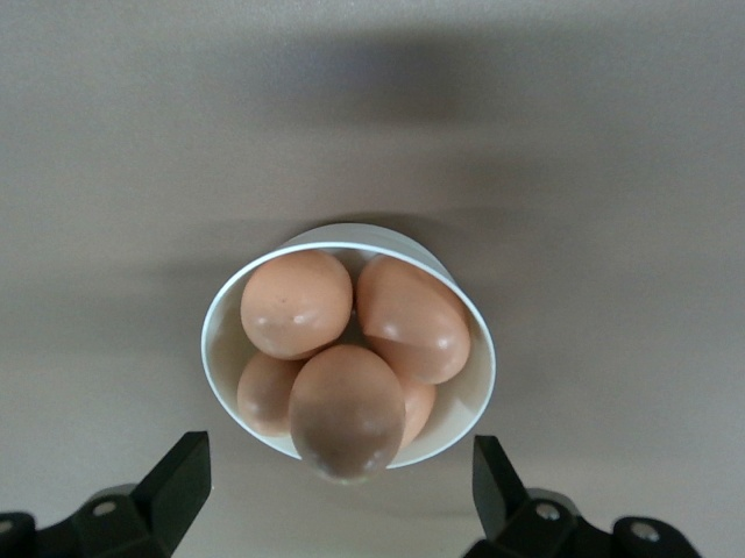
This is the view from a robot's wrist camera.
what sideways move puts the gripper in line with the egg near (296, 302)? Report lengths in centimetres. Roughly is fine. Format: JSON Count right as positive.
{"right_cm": -2}
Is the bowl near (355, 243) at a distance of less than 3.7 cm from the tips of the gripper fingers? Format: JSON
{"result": false}
